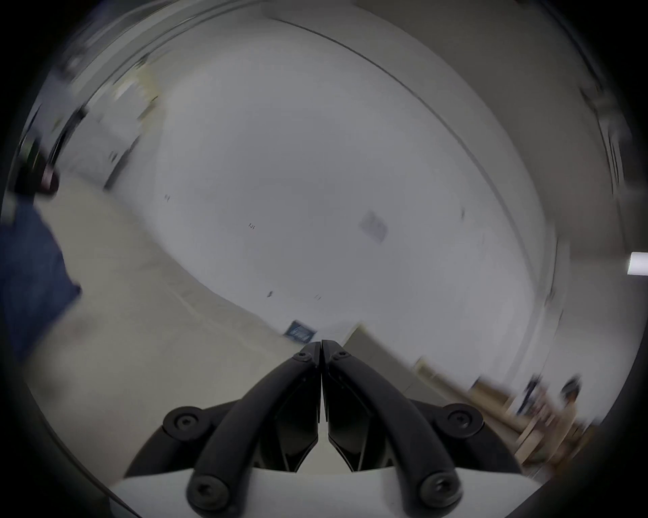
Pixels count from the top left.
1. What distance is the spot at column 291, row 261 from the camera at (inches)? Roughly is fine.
47 in
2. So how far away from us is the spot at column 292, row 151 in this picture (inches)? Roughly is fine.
46 in
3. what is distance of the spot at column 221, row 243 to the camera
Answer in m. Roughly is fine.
1.08 m
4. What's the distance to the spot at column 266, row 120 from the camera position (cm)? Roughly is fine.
112 cm
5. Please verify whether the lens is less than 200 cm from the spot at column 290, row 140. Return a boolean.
true
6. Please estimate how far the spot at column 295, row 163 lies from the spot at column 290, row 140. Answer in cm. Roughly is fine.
19 cm
